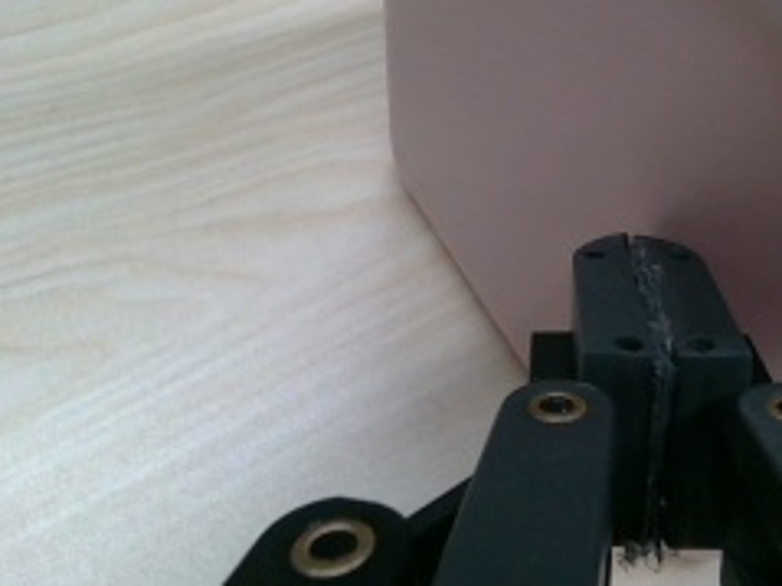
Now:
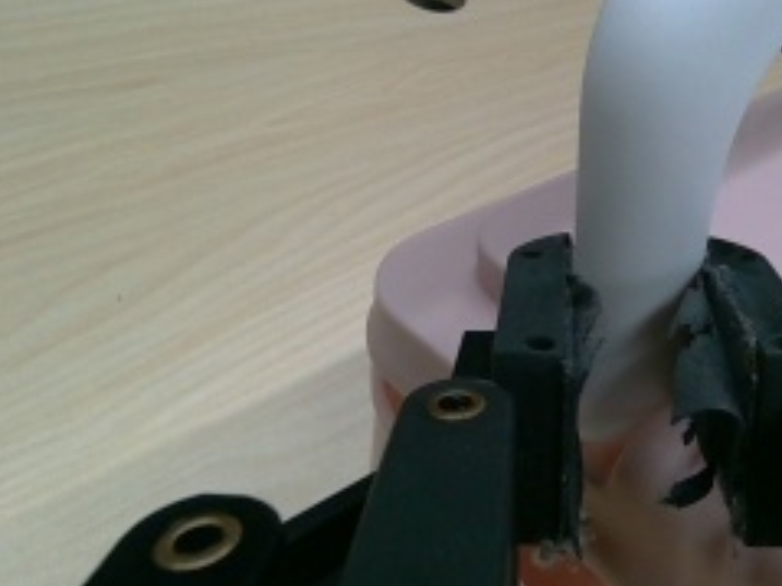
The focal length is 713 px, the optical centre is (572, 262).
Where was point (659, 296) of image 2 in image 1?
moved
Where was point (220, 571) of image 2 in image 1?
on the gripper
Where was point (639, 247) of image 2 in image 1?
moved
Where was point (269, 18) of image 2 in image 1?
out of view
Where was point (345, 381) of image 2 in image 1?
hidden
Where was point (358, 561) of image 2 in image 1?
on the gripper
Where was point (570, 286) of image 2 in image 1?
on the gripper
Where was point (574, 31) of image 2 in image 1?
out of view
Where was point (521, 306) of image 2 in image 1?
on the gripper
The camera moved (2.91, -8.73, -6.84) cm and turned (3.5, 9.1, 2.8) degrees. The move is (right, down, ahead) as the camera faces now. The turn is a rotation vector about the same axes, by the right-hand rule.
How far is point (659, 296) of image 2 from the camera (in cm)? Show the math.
In image 1: it moved, so can't triangulate
Depth by eye ≈ 9.8 cm
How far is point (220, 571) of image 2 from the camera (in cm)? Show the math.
In image 1: it moves with the camera, so can't triangulate
Depth by eye ≈ 5.7 cm
